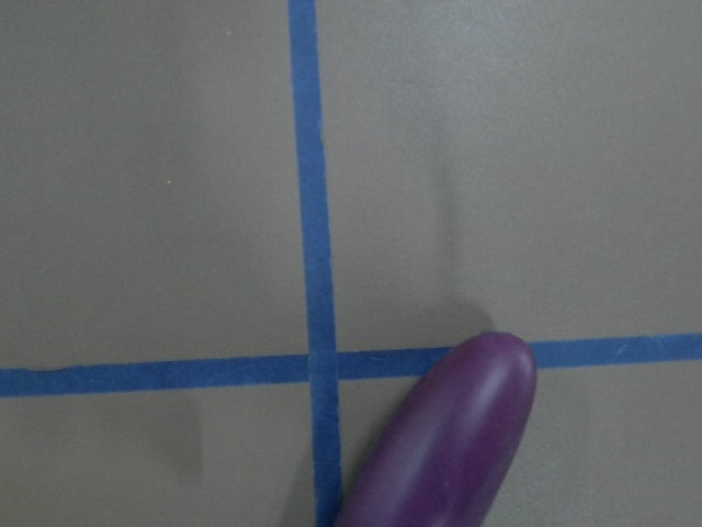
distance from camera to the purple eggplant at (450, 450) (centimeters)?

15.1

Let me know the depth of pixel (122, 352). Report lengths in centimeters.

18.0

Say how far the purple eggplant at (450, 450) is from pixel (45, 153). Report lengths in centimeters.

17.0

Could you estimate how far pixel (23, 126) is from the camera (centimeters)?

18.1

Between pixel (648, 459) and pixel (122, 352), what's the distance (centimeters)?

19.5

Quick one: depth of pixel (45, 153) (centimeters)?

18.1

